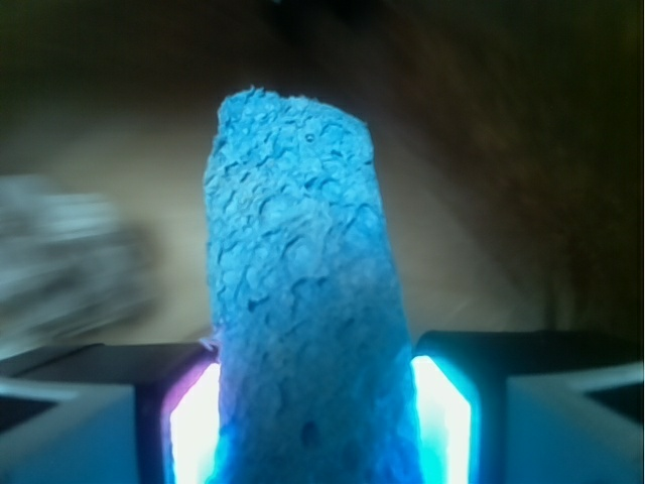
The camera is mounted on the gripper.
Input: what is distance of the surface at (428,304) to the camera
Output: about 4.2 in
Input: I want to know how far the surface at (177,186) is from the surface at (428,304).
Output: about 3.6 in
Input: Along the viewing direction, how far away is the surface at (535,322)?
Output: about 4.2 in
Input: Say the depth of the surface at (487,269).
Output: about 4.3 in
